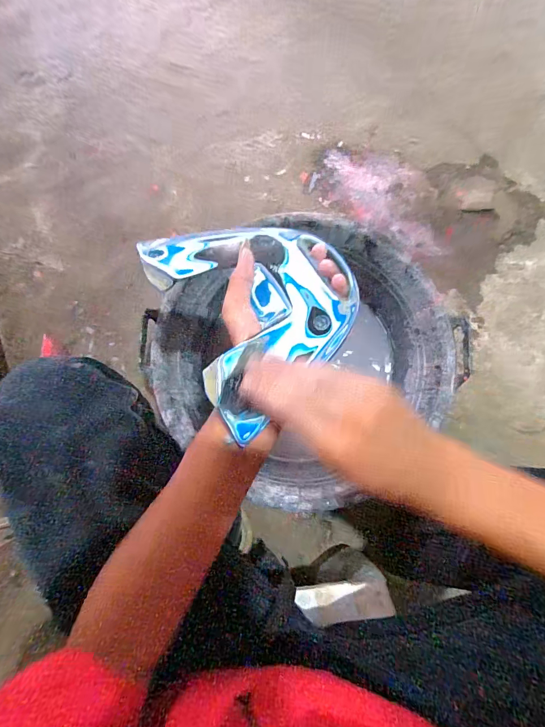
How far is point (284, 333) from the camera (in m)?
0.304
